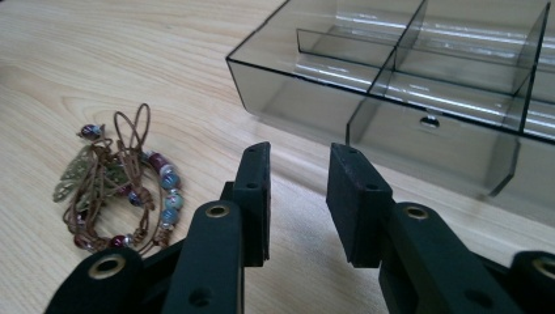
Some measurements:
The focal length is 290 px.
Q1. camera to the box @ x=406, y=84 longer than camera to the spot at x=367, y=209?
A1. yes

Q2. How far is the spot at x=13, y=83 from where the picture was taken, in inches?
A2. I'd say 9.9 in.

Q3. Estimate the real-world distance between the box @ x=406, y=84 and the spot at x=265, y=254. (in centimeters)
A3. About 13.9 cm.

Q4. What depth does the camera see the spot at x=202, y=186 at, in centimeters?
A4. I'd estimate 14.8 cm.

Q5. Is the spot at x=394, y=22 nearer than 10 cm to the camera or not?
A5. no

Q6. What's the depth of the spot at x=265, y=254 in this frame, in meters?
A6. 0.078 m.

